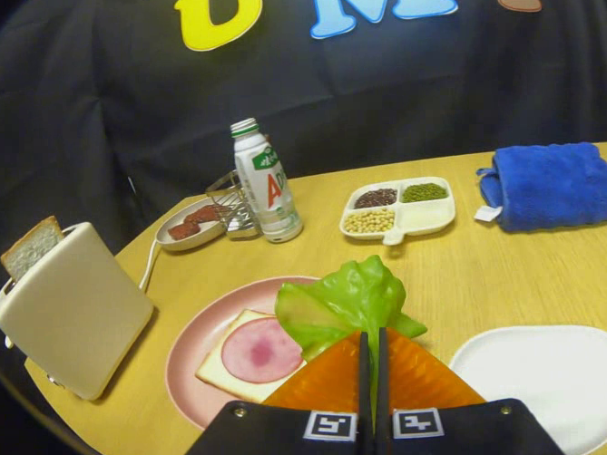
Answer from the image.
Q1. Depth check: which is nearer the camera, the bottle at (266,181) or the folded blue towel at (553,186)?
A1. the folded blue towel

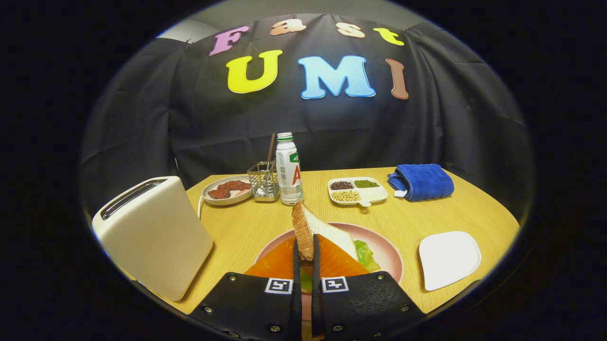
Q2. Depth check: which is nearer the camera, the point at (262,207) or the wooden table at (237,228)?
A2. the wooden table at (237,228)

